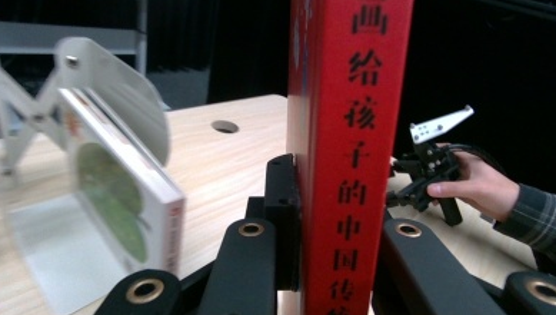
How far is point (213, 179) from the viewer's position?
0.431m

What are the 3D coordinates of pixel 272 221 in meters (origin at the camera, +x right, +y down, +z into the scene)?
(-0.001, 0.016, 0.080)

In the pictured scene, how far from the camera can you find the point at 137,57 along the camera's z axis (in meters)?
2.045

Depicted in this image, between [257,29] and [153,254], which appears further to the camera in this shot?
[257,29]

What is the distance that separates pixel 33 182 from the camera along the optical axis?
0.346 metres

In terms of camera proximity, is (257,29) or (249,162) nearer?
(249,162)

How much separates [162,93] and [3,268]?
2062mm

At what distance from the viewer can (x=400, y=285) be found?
0.199 feet

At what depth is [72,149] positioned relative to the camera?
295 mm

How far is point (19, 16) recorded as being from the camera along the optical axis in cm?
173.0

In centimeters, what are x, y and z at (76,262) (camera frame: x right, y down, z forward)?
(-18.1, 9.4, 27.8)

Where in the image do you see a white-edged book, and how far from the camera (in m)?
[123,195], 0.234 m

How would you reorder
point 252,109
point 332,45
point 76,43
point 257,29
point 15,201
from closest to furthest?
point 332,45 < point 76,43 < point 15,201 < point 252,109 < point 257,29

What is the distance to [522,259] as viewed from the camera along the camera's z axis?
447mm

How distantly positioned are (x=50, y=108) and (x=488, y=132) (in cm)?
109.5

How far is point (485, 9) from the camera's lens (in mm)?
977

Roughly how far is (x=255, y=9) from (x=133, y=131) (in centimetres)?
152.2

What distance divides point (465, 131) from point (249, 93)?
118.2cm
